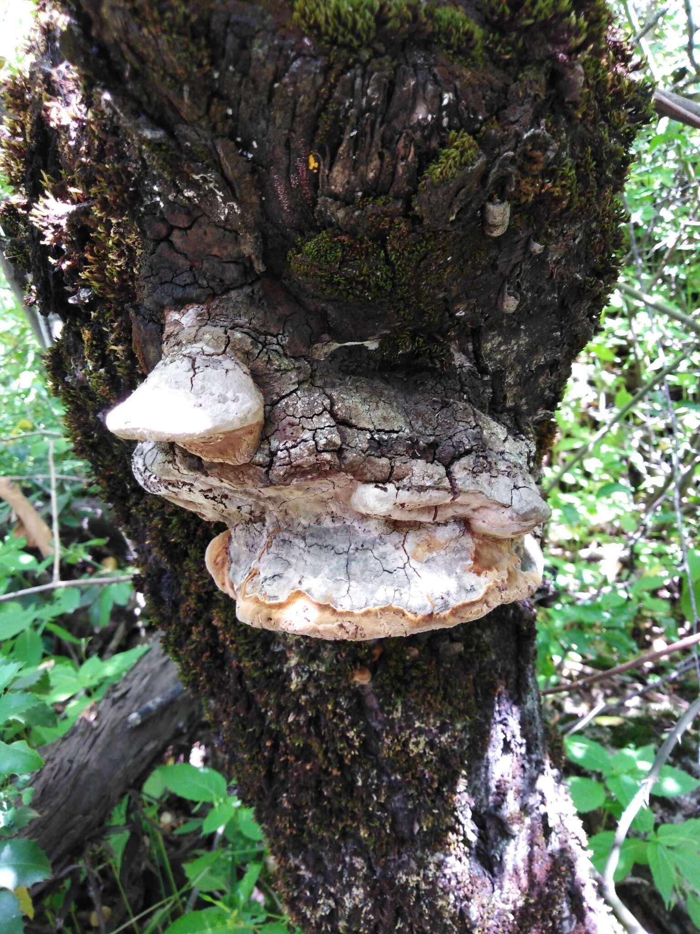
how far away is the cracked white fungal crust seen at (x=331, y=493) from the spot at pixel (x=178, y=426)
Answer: about 8.6 centimeters
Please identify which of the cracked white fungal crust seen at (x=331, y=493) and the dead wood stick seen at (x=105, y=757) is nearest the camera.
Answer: the cracked white fungal crust
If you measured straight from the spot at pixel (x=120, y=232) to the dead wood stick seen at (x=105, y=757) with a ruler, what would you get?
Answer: about 43.7 centimeters
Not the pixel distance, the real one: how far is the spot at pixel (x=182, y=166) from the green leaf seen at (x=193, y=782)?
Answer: about 40.5 centimeters
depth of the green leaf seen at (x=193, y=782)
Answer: about 47.1 centimeters
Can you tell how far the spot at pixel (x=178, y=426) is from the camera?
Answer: about 25.9 centimeters
